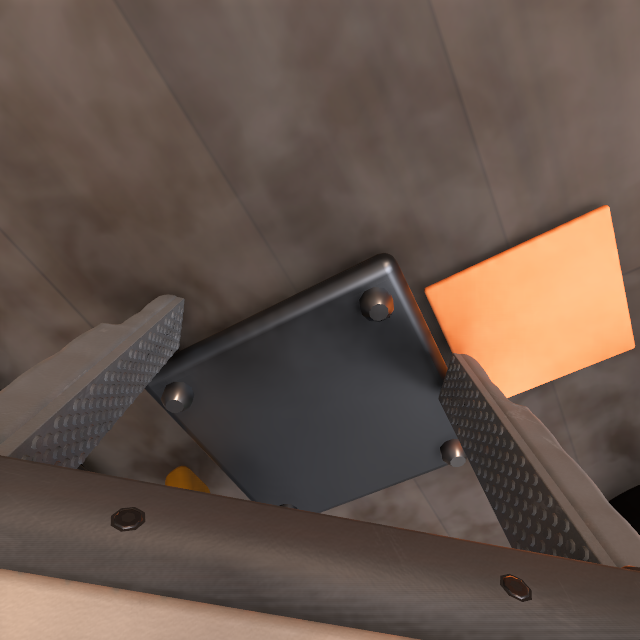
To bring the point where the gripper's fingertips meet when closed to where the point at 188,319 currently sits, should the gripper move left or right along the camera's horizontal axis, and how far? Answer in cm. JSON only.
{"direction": "left", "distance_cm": 5.8}

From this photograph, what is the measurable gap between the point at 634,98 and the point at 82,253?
0.728ft

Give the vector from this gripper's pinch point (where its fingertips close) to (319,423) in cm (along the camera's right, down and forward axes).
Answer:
(0.2, 3.8, 1.9)

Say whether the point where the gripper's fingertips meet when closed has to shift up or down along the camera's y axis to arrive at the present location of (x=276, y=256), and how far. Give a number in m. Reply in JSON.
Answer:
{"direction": "up", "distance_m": 0.040}

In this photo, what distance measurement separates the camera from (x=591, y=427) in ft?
0.844

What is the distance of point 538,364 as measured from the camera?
22.5 centimetres

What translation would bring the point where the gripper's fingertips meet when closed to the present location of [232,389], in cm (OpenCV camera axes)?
(-3.9, 1.9, 0.6)

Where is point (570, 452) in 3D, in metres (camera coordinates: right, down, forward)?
(0.145, 0.077, 0.267)

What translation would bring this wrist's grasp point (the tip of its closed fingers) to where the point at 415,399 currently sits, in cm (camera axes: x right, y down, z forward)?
(4.8, 2.5, 1.4)

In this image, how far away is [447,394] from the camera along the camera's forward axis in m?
0.201

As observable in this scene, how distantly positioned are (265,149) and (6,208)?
104 mm

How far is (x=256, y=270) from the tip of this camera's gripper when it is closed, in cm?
4.4

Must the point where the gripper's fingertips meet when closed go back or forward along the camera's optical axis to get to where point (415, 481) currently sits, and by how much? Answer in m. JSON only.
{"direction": "forward", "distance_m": 0.066}

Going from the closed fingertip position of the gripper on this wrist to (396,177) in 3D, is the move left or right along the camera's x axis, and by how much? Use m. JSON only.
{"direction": "right", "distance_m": 0.032}

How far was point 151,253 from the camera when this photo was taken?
0.630ft

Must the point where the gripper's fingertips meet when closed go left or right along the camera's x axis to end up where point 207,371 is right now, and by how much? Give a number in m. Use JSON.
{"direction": "left", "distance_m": 0.049}

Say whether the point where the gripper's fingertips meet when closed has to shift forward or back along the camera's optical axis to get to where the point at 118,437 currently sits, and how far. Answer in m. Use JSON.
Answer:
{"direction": "forward", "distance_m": 0.037}

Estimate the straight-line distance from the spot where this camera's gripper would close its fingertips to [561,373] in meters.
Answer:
0.124

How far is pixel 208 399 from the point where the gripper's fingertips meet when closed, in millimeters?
56

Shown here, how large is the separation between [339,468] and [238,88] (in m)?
0.185
